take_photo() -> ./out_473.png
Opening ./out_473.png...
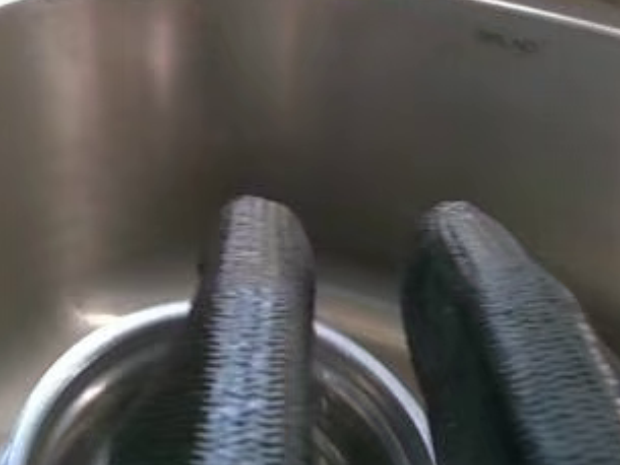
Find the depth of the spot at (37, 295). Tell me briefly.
Depth: 404 mm.

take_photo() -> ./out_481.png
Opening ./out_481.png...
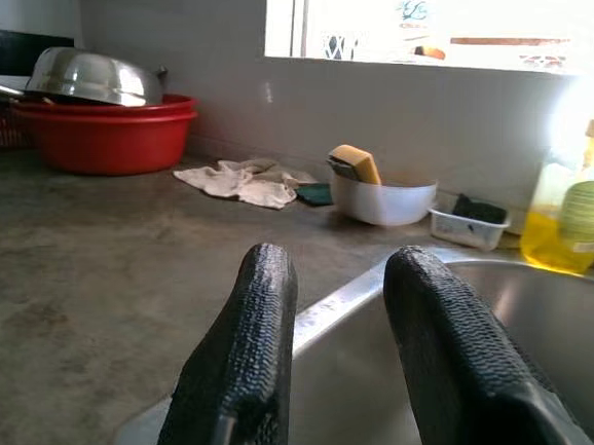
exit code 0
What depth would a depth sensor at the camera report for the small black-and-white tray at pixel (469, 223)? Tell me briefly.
Somewhere near 449 mm.

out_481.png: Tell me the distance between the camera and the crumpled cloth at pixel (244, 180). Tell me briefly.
634 mm or so.

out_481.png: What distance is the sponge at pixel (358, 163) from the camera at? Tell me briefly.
Roughly 463 mm from the viewpoint.

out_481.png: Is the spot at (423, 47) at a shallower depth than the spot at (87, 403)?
No.

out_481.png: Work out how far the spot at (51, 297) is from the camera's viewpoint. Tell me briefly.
I'd say 311 mm.

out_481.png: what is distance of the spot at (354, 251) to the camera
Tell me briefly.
Maybe 428 mm.

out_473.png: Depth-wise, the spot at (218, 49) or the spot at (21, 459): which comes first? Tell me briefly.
The spot at (21, 459), it seems.

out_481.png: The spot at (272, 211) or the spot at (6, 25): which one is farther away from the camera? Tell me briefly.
The spot at (6, 25), by depth.

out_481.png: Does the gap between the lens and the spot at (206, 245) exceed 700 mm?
No.

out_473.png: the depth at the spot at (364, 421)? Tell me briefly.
I'd estimate 340 mm.

